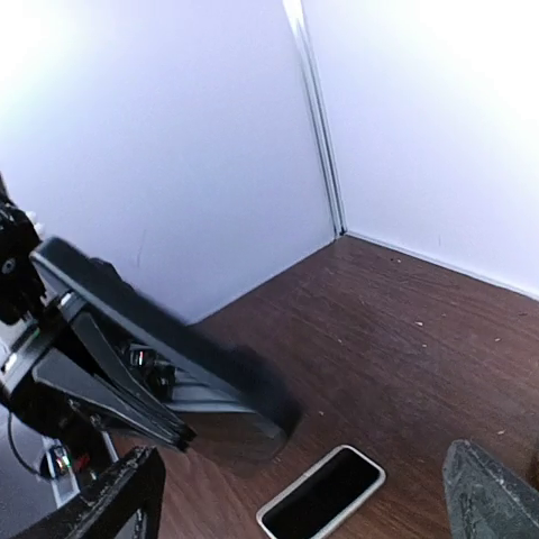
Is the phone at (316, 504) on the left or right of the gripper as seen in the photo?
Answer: Right.
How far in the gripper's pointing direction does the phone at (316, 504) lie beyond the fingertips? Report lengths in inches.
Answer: 7.0 in.
